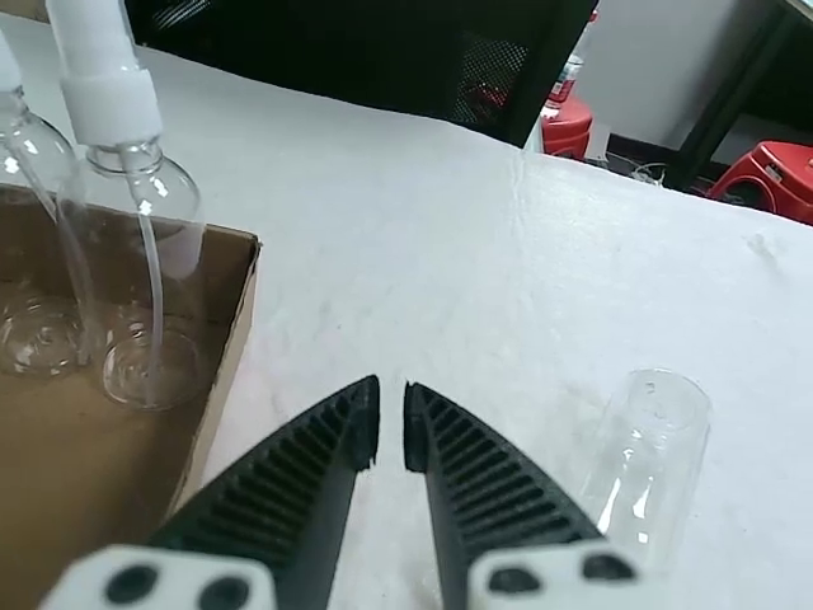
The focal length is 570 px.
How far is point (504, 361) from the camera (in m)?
0.28
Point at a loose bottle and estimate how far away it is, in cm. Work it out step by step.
Position in the image: (642, 464)
Endpoints: (602, 451), (697, 481)
Size in pixels = √((697 - 602)² + (481 - 451)²) = 100 px
Real size ≈ 4.4 cm
Depth = focal length × real size / size in pixels = 570 × 4.4 / 100 = 25.1 cm
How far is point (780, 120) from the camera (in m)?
1.85
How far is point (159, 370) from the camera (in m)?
0.21
